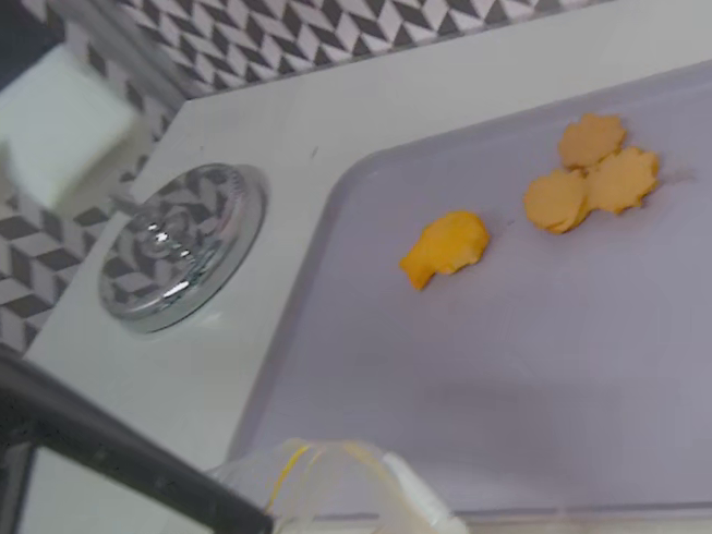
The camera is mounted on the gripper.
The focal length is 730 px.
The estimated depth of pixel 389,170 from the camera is 54.6 cm.
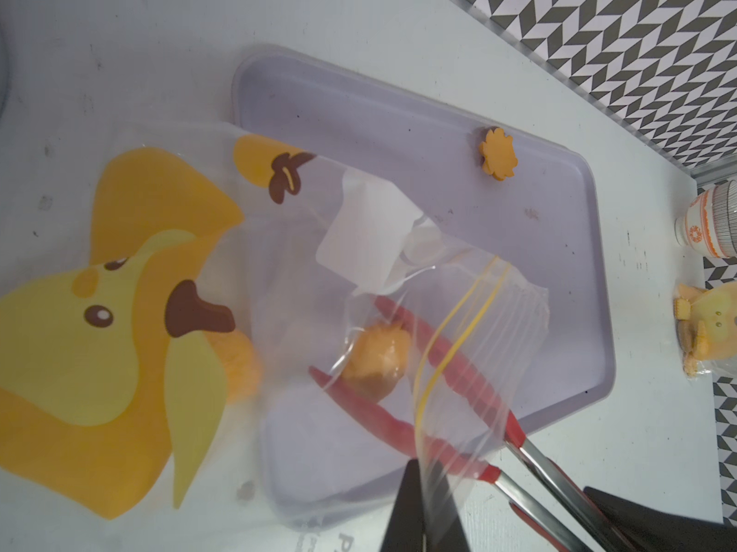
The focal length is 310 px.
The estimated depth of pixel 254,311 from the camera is 18.6 cm.
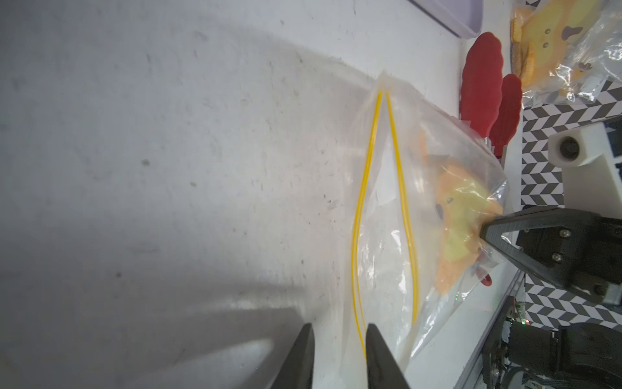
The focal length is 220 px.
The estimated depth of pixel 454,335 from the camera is 24.2 cm.
